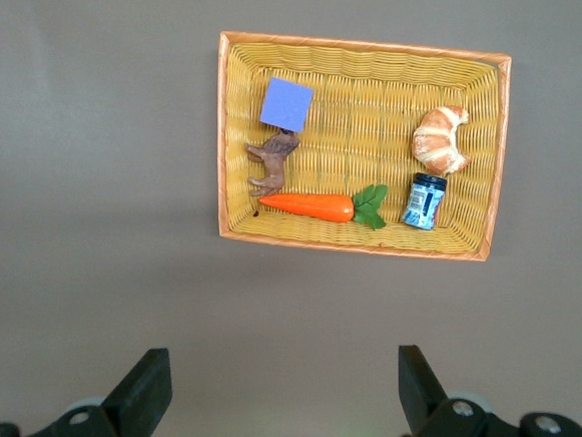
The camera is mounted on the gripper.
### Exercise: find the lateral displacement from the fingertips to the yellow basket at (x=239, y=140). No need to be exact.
Left 9 centimetres.

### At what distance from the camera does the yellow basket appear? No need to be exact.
57 centimetres.

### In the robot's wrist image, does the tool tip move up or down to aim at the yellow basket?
Up.

